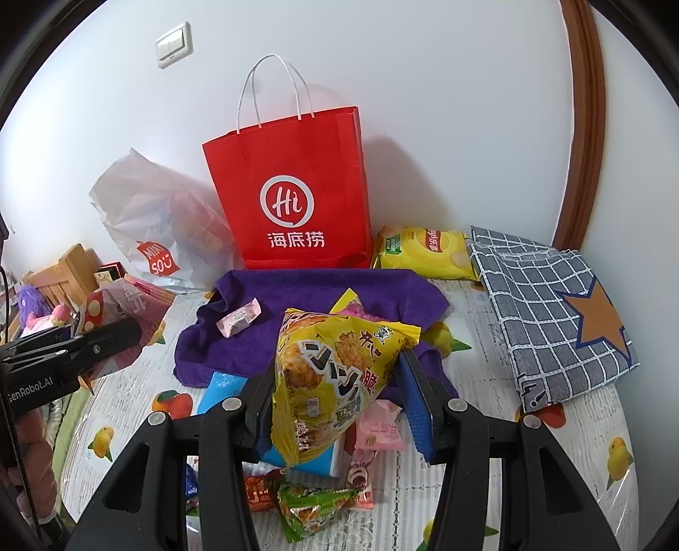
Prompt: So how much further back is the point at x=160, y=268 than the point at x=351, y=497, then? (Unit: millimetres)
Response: 230 mm

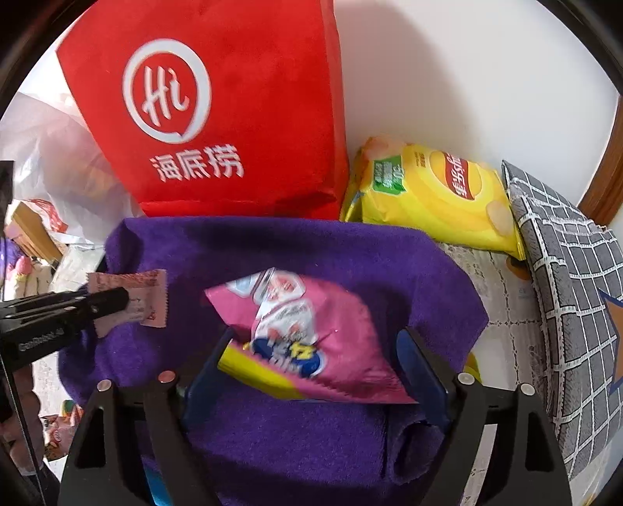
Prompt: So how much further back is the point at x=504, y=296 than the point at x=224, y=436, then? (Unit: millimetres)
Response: 40 mm

